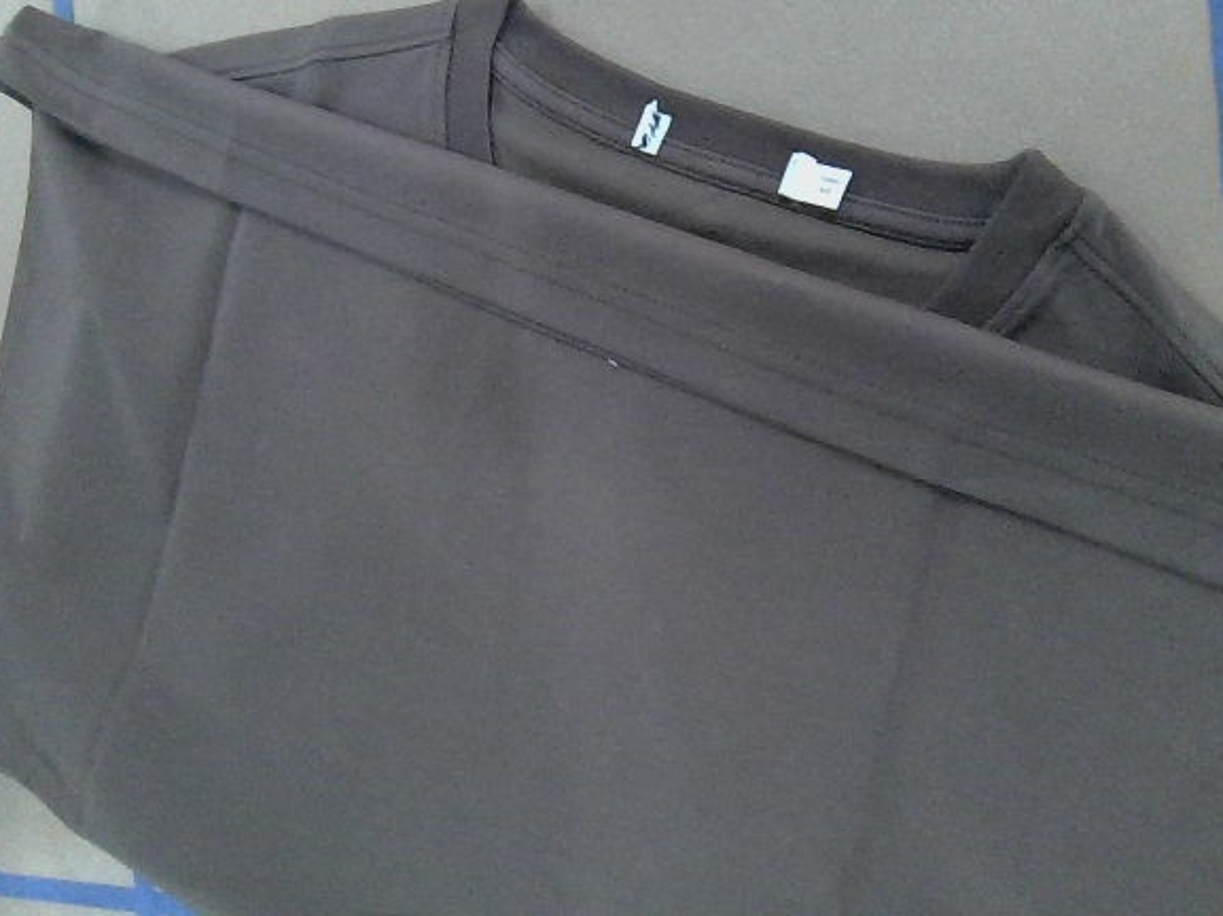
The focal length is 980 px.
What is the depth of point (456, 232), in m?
0.322
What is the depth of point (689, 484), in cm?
30.6
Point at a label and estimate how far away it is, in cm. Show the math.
Location: (812, 183)
Edge pixels: (784, 170), (841, 192)
Apparent size = √((841 − 784)² + (192 − 170)²) = 61 px
Actual size ≈ 1.8 cm
Distance = focal length × actual size ÷ apparent size = 980 × 1.8 ÷ 61 = 28.9 cm
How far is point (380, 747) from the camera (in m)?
0.334
